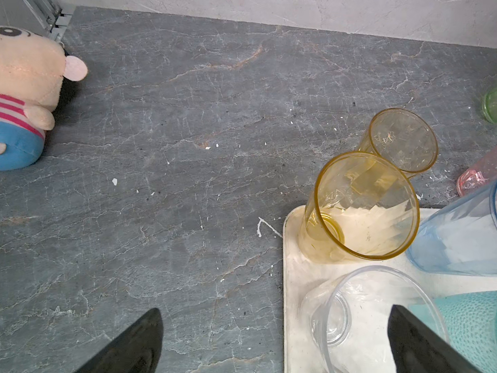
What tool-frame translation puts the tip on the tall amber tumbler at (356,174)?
75 mm right; 10 mm up; 129 mm forward.
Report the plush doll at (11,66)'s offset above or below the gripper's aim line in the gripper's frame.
92 mm up.
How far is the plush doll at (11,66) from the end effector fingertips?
400 mm.
